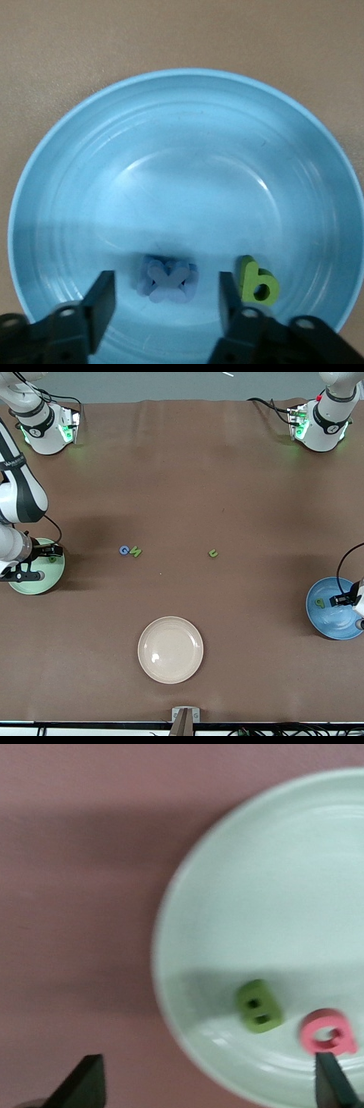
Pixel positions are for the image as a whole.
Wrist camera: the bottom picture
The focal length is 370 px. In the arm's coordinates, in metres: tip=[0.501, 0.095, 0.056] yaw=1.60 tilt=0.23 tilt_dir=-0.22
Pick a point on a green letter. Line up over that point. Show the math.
Green letter: at (259, 1005)
Spot straight below the gripper: (220, 994)
Offset right in the picture ~ 0.024 m
Offset up in the picture ~ -0.006 m
Picture right, in the arm's axes = (cos(yaw), sin(yaw)) = (cos(1.60), sin(1.60)) = (-0.029, 1.000)
Picture up, in the arm's axes = (-sin(yaw), cos(yaw)) = (-1.000, -0.029)
Move = offset right * picture right + offset up * picture up = 0.024 * (-0.029, 1.000) + (-0.006) * (-1.000, -0.029) = (0.005, 0.024) m
Goal = tip + move = (0.501, 0.095) + (0.005, 0.024) = (0.506, 0.119) m
Distance to move = sqrt(0.005**2 + 0.024**2) = 0.025 m
Already lined up (within 0.02 m)? 0.025 >= 0.02, so no
